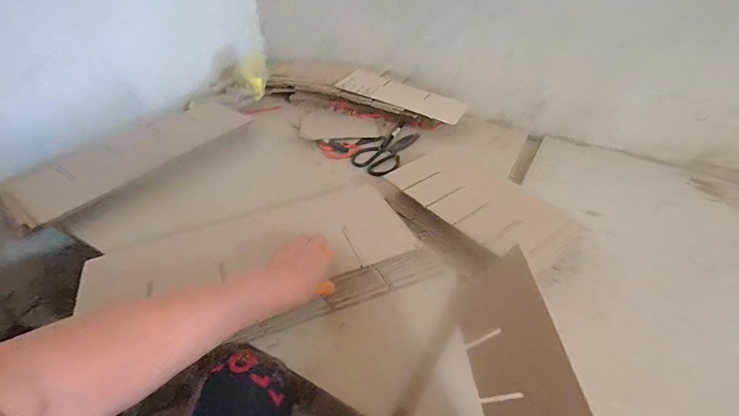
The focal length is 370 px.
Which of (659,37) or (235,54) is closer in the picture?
(659,37)

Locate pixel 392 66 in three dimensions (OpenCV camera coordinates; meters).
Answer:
(0.064, -0.392, 1.013)

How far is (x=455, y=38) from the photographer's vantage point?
90.9 cm

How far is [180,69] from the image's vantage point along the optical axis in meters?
1.025

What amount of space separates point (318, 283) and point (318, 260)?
1.12 inches

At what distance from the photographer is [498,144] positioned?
0.883 metres

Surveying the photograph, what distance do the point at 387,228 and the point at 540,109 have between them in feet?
1.832

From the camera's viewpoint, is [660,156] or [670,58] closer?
[670,58]

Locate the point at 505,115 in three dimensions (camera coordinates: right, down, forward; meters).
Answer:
(0.350, -0.238, 0.941)

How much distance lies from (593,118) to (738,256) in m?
0.388

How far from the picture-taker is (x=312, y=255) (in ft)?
1.481

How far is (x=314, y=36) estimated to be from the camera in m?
1.132

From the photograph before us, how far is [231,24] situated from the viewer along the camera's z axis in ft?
3.534

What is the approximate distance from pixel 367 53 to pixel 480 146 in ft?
1.450

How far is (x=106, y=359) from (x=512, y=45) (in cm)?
92.6

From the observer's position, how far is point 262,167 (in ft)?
2.586

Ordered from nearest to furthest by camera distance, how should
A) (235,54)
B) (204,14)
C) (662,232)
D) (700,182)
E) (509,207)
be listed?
(509,207)
(662,232)
(700,182)
(204,14)
(235,54)

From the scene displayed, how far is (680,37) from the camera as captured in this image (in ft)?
2.370

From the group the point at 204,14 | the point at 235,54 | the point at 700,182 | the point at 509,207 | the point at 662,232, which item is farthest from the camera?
the point at 235,54

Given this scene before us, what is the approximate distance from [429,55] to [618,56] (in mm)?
422

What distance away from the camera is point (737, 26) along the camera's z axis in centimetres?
67.1

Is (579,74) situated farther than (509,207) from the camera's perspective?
Yes

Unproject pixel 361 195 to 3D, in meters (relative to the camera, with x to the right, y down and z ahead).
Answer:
(-0.015, -0.023, 0.658)
